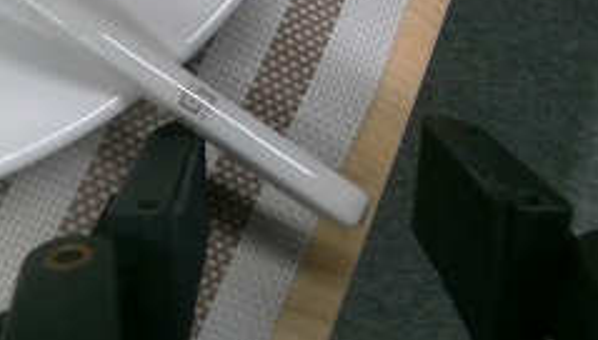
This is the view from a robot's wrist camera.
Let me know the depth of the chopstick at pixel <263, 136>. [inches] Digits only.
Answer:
3.2
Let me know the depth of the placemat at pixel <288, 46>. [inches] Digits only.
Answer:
4.6
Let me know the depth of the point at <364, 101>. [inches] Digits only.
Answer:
4.9
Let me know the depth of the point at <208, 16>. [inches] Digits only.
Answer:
3.7
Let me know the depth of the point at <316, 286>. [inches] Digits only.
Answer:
4.8
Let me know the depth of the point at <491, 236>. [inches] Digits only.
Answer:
3.0
